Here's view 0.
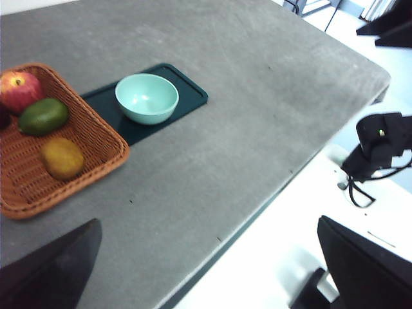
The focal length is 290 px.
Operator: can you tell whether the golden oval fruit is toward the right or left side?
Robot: left
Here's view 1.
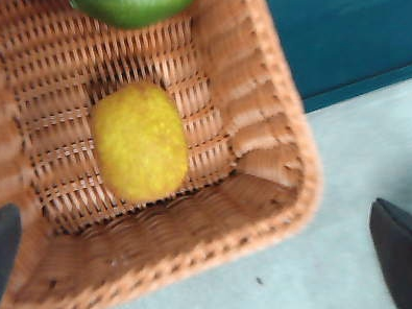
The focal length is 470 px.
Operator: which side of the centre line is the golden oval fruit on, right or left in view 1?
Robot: left
